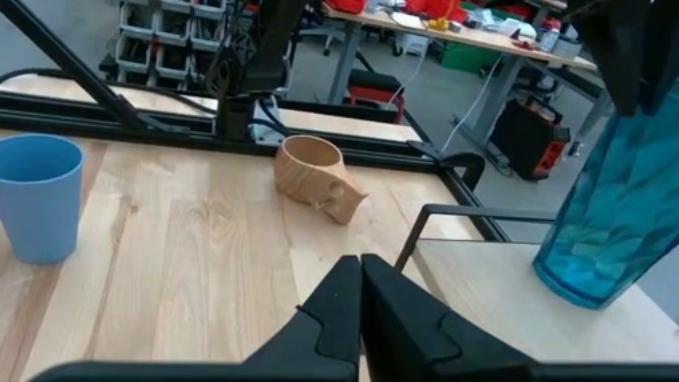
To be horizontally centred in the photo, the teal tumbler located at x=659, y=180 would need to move left.
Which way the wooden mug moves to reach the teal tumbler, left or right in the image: right.
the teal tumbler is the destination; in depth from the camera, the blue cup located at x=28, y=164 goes closer
